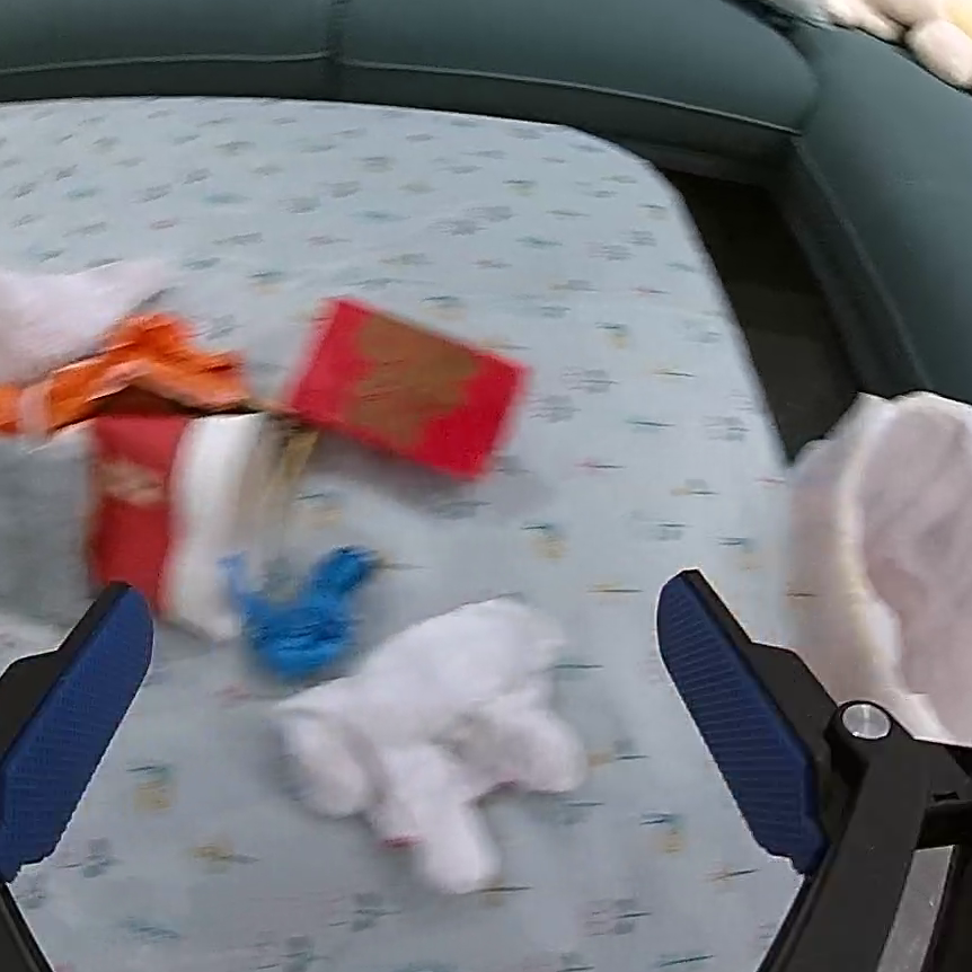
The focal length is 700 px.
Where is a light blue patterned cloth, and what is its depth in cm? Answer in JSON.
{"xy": [398, 219], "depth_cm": 41.1}
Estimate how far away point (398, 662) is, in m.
0.229
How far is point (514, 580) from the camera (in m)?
0.277
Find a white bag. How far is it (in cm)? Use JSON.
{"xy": [1, 320], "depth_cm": 28.4}
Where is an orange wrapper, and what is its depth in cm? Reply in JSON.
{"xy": [103, 388], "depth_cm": 24.3}
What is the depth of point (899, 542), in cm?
39.7
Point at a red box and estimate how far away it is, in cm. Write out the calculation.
Location: (409, 399)
Endpoints: (303, 354), (502, 429)
Apparent size = sqrt((502 - 303)^2 + (429 - 354)^2) = 213 px
Real size ≈ 9.0 cm
Depth = focal length * real size / apparent size = 700 * 9.0 / 213 = 29.6 cm
